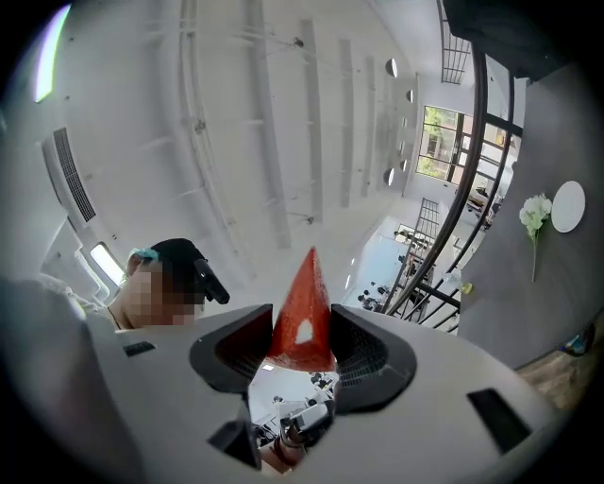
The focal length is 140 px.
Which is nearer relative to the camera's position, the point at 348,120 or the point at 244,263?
the point at 244,263

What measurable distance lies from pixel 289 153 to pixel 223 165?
130.1cm

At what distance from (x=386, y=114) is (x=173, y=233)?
733.2cm

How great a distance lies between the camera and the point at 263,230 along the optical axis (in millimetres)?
2677

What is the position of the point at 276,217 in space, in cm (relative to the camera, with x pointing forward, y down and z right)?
(283.4, -40.1, -51.5)

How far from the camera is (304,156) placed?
2814 millimetres

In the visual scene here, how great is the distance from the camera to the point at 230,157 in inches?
67.69

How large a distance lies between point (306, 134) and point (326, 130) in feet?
2.084

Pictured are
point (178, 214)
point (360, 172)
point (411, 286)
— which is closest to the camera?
point (411, 286)

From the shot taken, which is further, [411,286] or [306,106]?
[306,106]

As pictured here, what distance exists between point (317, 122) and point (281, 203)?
6.549 ft

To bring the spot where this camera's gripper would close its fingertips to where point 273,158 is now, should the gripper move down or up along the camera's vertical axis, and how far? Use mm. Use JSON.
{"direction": "up", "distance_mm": 1413}

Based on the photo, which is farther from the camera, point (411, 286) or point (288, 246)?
point (288, 246)

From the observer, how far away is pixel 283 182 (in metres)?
2.615

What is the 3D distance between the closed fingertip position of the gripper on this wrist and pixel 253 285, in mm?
3077

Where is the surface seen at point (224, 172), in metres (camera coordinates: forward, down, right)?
(1.731, -0.903, -1.085)

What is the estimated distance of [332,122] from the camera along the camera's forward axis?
290.9 centimetres

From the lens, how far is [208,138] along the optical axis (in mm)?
1278

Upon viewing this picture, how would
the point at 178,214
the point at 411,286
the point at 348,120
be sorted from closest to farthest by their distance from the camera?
the point at 411,286 < the point at 178,214 < the point at 348,120

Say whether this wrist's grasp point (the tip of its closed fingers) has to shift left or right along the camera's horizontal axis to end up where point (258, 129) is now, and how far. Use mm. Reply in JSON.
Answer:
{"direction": "left", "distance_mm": 681}

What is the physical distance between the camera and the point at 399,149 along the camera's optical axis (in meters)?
4.813

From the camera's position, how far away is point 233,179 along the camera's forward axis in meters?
1.883

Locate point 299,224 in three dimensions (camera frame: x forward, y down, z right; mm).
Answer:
(3430, -320, -68)

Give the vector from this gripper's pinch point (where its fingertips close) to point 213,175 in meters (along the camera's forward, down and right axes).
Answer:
(1.411, -0.825, -1.092)

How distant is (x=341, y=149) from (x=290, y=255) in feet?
10.444

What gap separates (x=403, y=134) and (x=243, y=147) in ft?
21.139

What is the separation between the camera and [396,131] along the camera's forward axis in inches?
175.18
